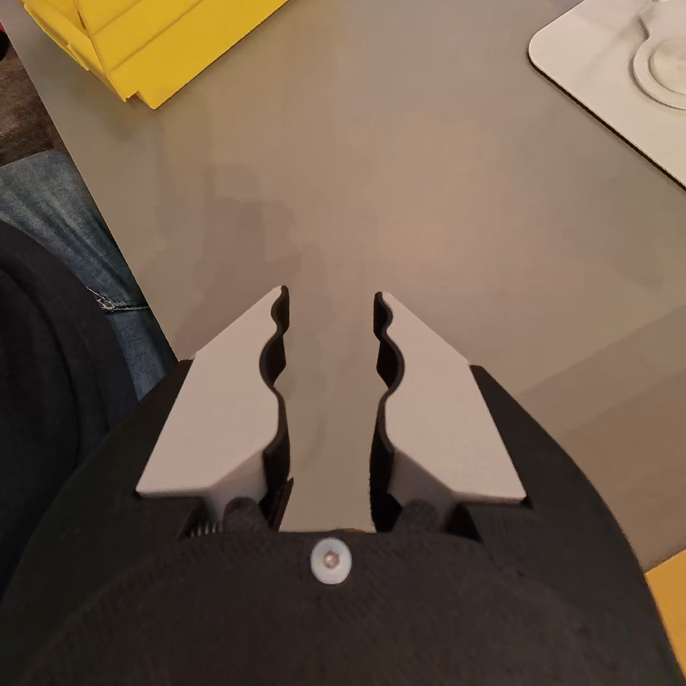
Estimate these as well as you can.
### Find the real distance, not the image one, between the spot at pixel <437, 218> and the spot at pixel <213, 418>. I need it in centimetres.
26.3 cm

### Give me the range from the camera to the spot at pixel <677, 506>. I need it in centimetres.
23.6 cm

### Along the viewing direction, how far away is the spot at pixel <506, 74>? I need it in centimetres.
30.9 cm

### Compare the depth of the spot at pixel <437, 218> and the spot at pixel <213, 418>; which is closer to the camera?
the spot at pixel <213, 418>

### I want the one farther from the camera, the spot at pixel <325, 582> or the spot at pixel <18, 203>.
the spot at pixel <18, 203>

